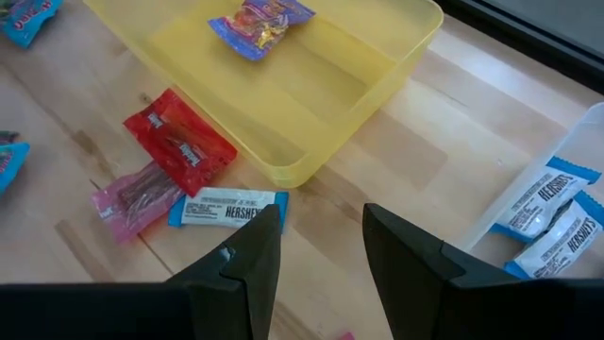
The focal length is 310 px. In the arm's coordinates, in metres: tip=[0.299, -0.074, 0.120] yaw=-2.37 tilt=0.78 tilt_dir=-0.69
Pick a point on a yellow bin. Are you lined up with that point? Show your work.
Yellow bin: pixel (284, 86)
Going straight down, the gripper lands at: (333, 264)
Gap right in the image ≈ -0.040 m
Gap up in the image ≈ 0.162 m
Image right, in the arm's axes = (cos(yaw), sin(yaw)) = (cos(-2.37), sin(-2.37)) = (-0.717, -0.697)
Image up, in the arm's axes = (-sin(yaw), cos(yaw)) = (0.697, -0.717)
Move = gap right · image right + gap up · image up = -0.040 · (-0.717, -0.697) + 0.162 · (0.697, -0.717) = (0.142, -0.088) m
Goal = tip + move = (0.299, -0.074) + (0.142, -0.088) = (0.441, -0.162) m
Distance to move = √(0.142² + (-0.088)²) = 0.167 m
Lined up (within 0.02 m)? 0.167 ≥ 0.02, so no
